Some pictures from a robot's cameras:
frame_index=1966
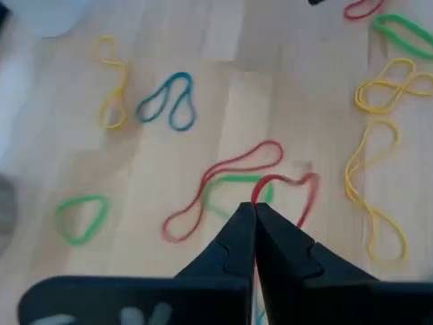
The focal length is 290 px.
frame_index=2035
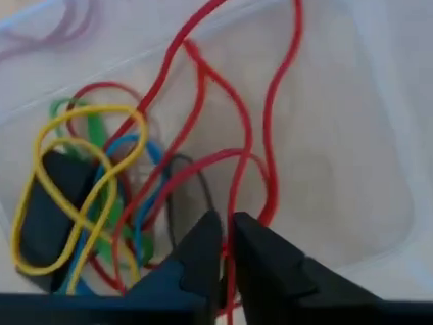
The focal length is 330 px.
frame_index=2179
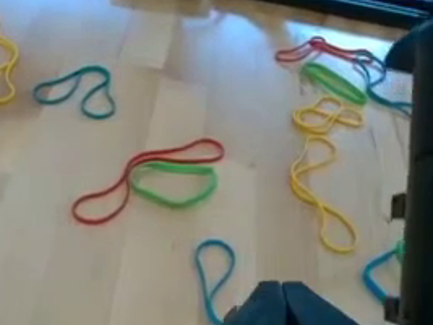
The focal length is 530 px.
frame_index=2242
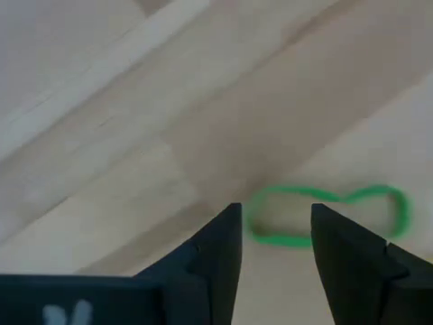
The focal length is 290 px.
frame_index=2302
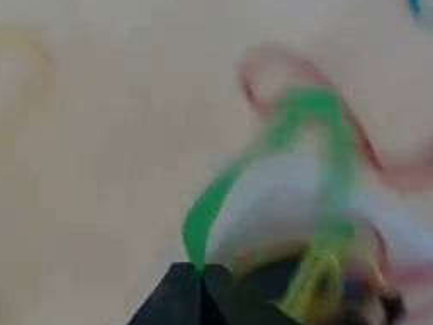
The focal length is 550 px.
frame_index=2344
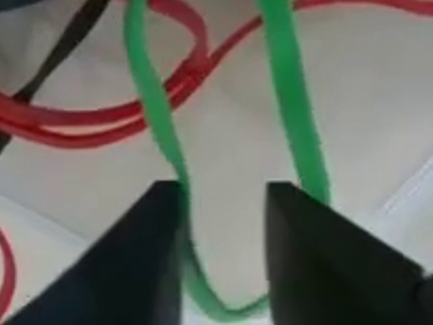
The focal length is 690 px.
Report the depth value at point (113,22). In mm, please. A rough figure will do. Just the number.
134
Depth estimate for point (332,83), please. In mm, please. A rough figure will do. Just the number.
144
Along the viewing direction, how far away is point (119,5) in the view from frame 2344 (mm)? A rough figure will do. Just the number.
132
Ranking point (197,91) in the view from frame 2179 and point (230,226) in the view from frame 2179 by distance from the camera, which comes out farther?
point (197,91) in the view from frame 2179
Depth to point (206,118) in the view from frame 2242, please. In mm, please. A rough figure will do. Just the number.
132
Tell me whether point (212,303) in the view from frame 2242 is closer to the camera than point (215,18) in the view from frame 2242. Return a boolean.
True
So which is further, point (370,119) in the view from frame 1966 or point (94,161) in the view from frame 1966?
point (94,161) in the view from frame 1966
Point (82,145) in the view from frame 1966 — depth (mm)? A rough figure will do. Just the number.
347
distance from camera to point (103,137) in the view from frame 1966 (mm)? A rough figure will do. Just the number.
344
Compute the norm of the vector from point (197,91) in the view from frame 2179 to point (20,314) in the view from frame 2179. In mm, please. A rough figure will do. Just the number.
277
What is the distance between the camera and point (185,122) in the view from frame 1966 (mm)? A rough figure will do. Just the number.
326
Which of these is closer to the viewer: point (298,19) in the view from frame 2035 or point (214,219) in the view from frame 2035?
point (214,219) in the view from frame 2035
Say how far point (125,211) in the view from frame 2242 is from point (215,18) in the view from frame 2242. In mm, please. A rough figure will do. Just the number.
95
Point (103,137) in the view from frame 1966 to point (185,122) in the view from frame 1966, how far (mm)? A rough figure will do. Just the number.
102
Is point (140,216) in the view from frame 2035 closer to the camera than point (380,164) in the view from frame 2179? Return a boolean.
True
